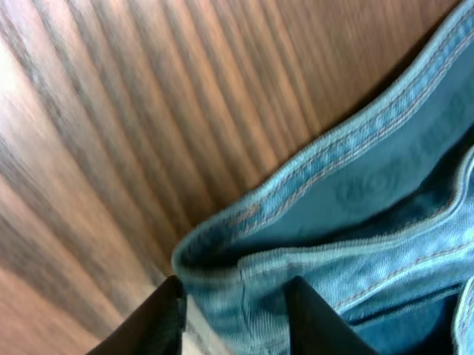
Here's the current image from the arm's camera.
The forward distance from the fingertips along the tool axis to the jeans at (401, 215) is 2.1 centimeters.
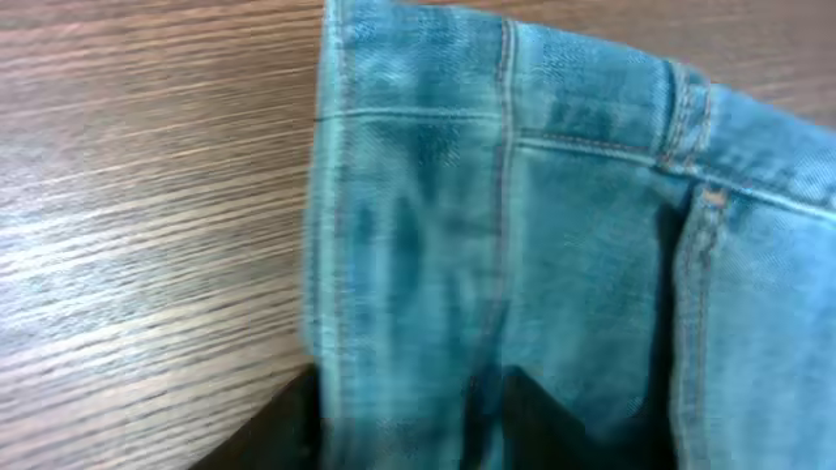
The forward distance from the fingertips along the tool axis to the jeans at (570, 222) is 2.7 centimeters.
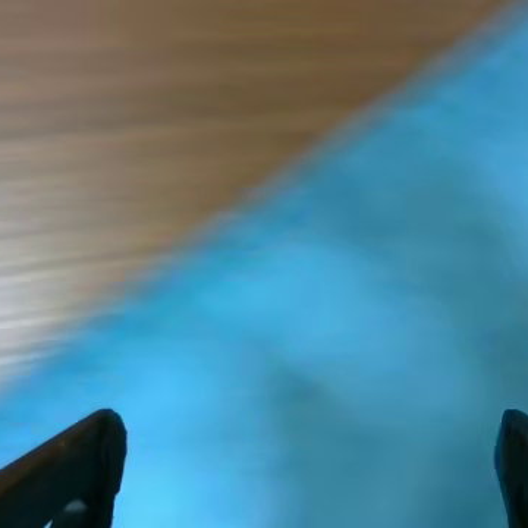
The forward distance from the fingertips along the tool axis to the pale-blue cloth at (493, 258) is 11.2 centimeters.
